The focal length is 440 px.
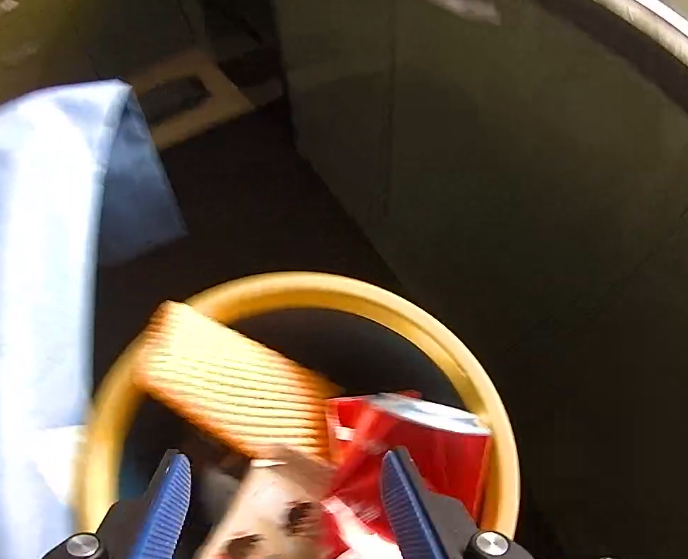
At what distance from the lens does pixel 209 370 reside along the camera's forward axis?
0.708ft

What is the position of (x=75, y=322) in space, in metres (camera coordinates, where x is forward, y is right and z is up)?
(0.251, -0.178, -0.024)

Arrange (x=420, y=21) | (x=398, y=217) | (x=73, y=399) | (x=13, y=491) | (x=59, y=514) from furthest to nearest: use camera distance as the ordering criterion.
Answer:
(x=398, y=217)
(x=420, y=21)
(x=73, y=399)
(x=59, y=514)
(x=13, y=491)

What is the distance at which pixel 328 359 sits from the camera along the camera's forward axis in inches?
11.00

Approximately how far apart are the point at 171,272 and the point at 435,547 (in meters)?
1.049

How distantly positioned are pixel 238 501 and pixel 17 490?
12.0cm

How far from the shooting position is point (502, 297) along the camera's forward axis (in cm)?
59.4

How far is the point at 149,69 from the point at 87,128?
1519 millimetres

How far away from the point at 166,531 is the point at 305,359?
0.202 metres

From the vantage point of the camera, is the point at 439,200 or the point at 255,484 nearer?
the point at 255,484

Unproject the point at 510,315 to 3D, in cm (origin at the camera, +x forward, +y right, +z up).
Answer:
(59.0, 23.9, -4.3)

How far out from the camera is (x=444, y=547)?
0.071 metres

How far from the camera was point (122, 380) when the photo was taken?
22.3 centimetres

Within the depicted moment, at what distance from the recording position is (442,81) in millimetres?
489

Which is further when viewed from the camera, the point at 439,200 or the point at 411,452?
the point at 439,200

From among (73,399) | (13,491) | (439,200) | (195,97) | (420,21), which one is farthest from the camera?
(195,97)

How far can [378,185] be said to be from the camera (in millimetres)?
818

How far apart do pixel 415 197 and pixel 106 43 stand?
1.429 meters

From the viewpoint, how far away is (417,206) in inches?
28.25

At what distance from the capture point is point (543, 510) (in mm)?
672

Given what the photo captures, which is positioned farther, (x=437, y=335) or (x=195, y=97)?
(x=195, y=97)

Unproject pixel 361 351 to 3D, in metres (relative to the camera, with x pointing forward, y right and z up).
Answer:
(0.270, 0.011, -0.045)

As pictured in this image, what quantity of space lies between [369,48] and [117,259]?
475 mm
